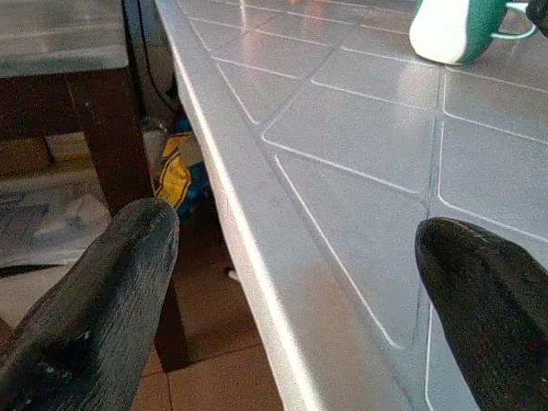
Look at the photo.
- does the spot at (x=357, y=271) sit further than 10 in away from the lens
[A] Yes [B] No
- B
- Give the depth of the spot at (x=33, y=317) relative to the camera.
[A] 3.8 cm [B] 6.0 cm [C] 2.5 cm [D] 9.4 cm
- B
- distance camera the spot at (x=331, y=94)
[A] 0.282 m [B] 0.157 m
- A
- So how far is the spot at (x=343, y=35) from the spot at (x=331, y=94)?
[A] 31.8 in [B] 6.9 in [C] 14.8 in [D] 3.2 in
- B
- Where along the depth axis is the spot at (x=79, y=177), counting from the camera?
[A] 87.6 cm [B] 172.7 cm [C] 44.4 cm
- A
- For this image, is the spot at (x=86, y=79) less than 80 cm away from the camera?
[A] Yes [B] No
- A
